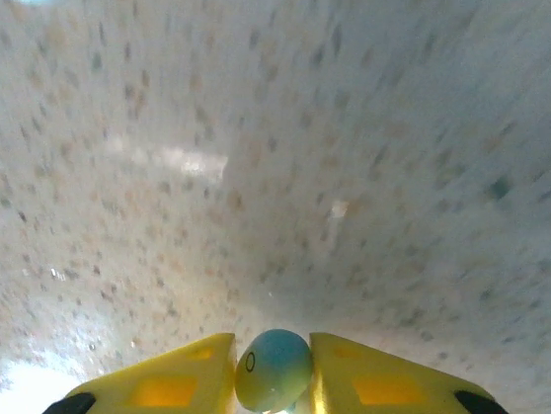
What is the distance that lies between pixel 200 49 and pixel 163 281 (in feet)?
0.20

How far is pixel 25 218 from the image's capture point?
10.2 centimetres

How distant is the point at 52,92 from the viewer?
0.08 metres

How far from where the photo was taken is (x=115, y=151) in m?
0.08

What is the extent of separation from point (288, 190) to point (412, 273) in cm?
3.2

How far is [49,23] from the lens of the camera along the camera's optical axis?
0.07m

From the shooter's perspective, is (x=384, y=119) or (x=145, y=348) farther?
(x=145, y=348)

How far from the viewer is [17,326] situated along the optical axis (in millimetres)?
134

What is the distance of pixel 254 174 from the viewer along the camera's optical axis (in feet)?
0.26

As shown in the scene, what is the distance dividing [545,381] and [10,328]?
166 millimetres

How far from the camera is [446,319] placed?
0.09 metres

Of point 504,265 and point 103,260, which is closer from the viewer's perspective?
point 504,265

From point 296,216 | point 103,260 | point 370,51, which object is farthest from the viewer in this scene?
point 103,260

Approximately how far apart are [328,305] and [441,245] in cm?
3.1

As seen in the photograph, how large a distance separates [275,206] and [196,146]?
2.0cm

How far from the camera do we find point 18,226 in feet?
0.34

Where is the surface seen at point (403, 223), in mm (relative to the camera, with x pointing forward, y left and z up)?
(78, -25, -3)

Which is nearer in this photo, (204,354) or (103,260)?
(204,354)

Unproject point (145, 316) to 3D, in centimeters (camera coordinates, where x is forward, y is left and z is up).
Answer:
(11.3, 3.9, -3.3)

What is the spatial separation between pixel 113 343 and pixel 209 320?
4.2cm

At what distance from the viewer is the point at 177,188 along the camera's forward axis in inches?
3.36

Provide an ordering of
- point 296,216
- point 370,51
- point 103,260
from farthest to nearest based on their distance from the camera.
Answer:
1. point 103,260
2. point 296,216
3. point 370,51

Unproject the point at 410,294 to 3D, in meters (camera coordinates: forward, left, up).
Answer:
(0.087, -0.030, -0.020)
